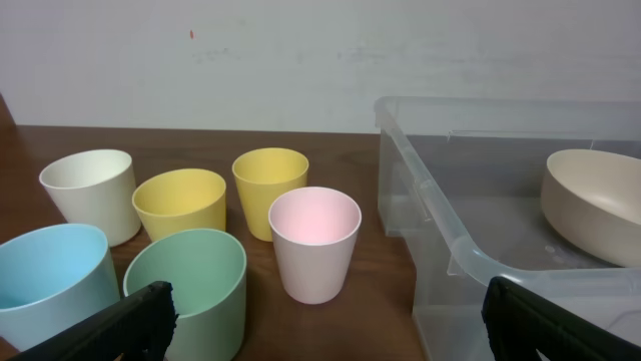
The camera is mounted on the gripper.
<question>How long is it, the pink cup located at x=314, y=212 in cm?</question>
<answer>10.1 cm.</answer>
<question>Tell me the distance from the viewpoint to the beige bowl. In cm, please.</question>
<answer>29.7 cm.</answer>
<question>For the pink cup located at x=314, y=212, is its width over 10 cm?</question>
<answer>No.</answer>
